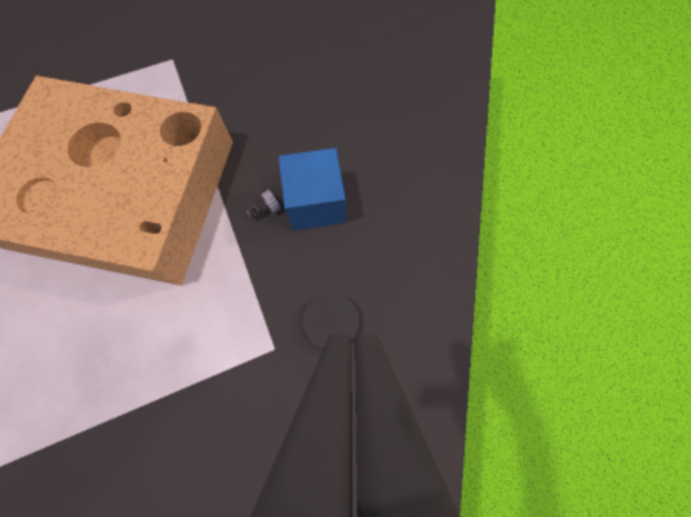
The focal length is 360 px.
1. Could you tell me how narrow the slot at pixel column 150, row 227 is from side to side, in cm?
1.1
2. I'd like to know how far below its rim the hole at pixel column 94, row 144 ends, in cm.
2.3
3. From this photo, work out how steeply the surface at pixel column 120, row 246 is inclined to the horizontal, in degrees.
0
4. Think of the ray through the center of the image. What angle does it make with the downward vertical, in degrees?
17
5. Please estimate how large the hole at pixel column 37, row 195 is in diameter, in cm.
3.7
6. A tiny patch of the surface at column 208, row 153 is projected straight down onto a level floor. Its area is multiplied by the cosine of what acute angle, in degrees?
89
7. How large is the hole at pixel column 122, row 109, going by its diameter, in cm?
1.8
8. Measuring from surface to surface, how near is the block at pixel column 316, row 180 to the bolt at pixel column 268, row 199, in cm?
0.9
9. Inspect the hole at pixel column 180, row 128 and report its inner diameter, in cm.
4.0
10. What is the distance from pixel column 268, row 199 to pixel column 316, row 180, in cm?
6.0
